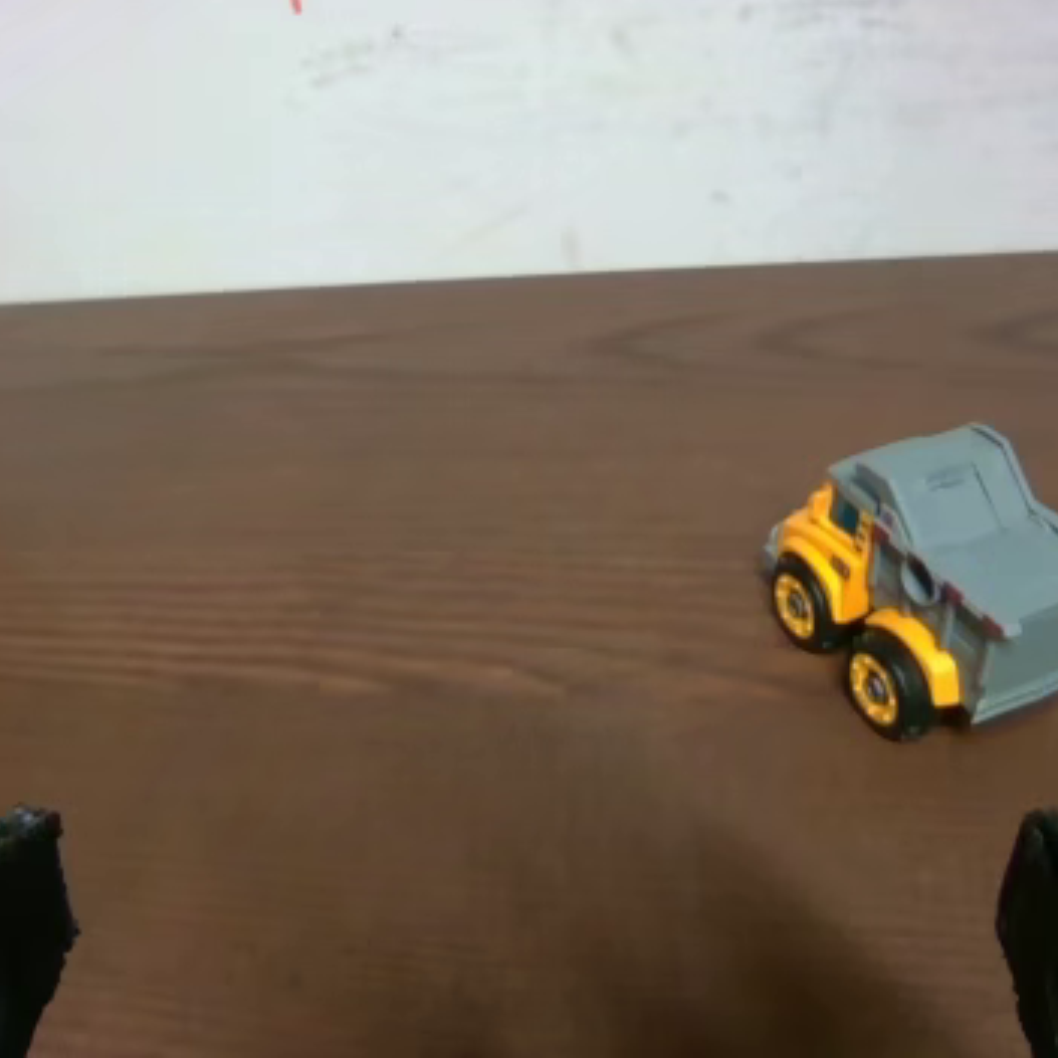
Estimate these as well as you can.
I need the width of the truck located at (938, 577). Give it in inches. 3.4 inches
